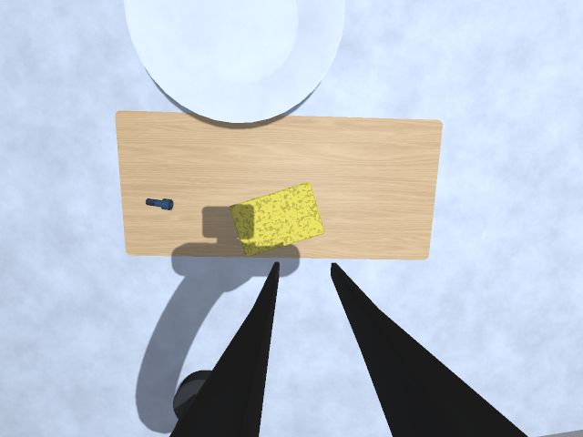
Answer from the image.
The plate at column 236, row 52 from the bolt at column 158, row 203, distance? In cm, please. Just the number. 22.7
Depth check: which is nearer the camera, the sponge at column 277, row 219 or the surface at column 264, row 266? sponge at column 277, row 219
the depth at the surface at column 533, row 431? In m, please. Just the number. 0.379
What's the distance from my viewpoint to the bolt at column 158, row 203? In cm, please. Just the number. 30.2
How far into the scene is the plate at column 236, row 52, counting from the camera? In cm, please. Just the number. 28.6
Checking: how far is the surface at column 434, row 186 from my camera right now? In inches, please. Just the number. 12.5
